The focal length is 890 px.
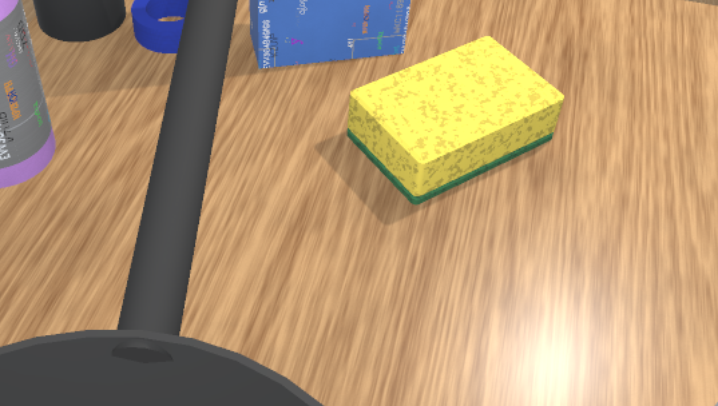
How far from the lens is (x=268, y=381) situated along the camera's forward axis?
0.289 meters

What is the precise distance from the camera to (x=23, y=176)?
1.599 ft

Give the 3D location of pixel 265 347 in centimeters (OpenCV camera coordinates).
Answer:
(-4.5, 7.0, 42.9)

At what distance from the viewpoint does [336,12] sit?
551mm

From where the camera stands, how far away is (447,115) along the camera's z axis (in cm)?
49.7

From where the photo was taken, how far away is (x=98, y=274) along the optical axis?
17.76 inches

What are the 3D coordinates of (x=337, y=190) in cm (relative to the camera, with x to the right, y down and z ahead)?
(-1.2, -0.7, 50.2)

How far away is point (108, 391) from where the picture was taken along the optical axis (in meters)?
0.317

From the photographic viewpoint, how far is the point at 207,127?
1.139ft

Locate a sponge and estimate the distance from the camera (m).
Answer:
[452, 118], 0.496 m

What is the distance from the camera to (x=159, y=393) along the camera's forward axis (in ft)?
1.042
